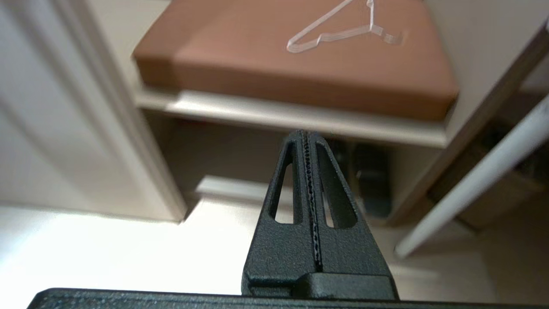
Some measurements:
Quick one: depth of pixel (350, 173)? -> 913 mm.
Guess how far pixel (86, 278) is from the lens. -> 775 mm.
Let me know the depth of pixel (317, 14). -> 677 mm.
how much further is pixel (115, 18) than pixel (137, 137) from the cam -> 228 mm.
